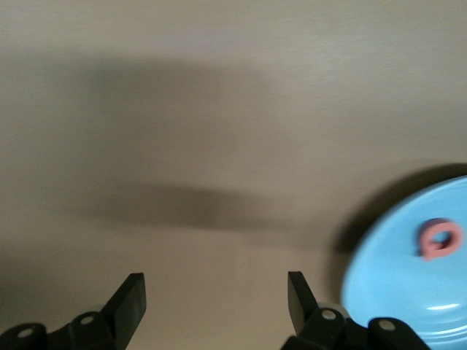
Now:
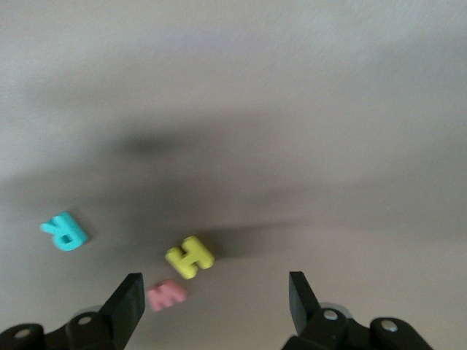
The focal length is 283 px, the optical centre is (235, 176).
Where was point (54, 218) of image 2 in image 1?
out of view
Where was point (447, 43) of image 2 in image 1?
[145, 185]
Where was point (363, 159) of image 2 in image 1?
[79, 247]
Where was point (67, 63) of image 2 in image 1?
out of view
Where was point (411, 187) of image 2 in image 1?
[117, 277]
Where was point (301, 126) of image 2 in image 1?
[28, 208]
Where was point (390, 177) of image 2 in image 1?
[101, 266]
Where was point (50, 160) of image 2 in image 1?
out of view
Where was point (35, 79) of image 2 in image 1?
out of view
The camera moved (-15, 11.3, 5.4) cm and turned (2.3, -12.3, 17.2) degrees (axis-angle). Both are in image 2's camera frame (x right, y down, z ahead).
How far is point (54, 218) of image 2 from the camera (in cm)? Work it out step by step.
Match in image 1: out of view, so can't triangulate
Depth by eye ≈ 24.6 cm
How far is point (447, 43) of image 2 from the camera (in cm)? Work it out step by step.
Match in image 1: (145, 185)
Lens distortion: small
With the camera's turn undone = (145, 185) rotated by (-2.3, 12.3, -17.2) degrees = (215, 212)
Disparity in x = 215 - 447 = -232 px
Pixels from centre = 215 - 235 = -20 px
Depth = (focal length × move right - pixels from centre × move ahead) / disparity = (283 × (-15) - (-20) × 5.4) / (-232) = (-4245 - (-108)) / (-232) = -4137 / (-232) = 17.8 cm
